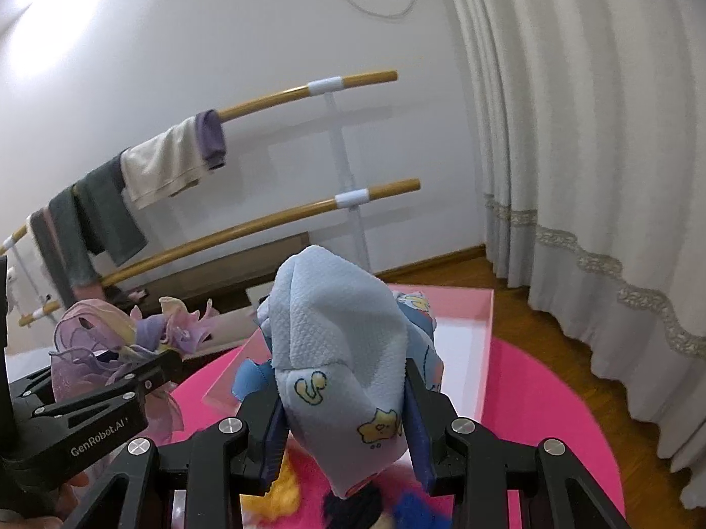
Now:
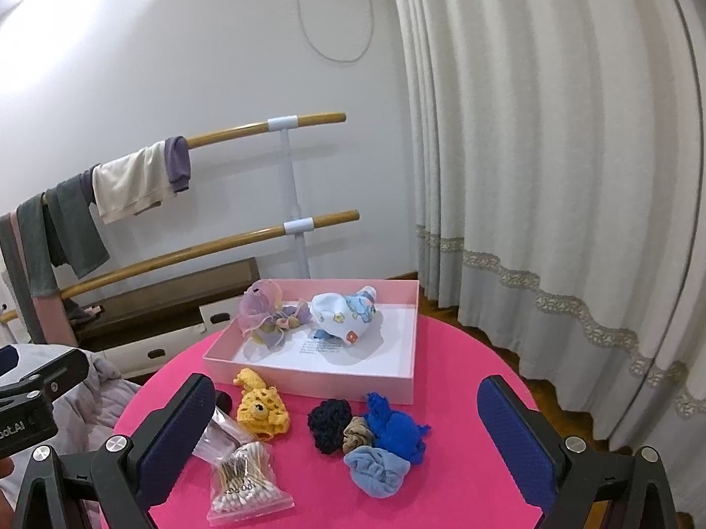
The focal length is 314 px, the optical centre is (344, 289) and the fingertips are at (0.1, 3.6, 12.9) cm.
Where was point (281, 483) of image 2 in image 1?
out of view
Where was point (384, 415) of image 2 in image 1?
[420, 527]
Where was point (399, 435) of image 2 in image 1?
out of view
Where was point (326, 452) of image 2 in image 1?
out of view
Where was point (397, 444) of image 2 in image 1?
out of view
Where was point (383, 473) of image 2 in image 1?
out of view
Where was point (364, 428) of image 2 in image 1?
out of view
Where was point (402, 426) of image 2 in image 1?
out of view
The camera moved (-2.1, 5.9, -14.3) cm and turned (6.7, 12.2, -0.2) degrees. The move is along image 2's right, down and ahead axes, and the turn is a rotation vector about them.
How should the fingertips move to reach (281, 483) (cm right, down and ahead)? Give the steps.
Same point in image 1: out of view, so can't triangulate
Estimated depth ≈ 27.1 cm
Right of the camera ≈ -6.4 cm
Down from the camera ≈ 19.8 cm
From the fingertips = (right, down, depth) - fingertips = (-6.4, 19.8, 27.1) - (0.1, 3.6, 12.9) = (-6.5, 16.2, 14.2) cm
Would closing now pinch that exact spot? no
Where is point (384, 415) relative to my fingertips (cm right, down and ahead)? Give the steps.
Same point in image 1: (420, 527)
Lens distortion: too large to triangulate
Estimated depth ≈ 29.3 cm
Right of the camera ≈ 4.0 cm
Down from the camera ≈ 12.5 cm
From the fingertips = (right, down, depth) - fingertips = (4.0, 12.5, 29.3) - (0.1, 3.6, 12.9) = (3.9, 8.9, 16.4) cm
Would closing now pinch that exact spot? no
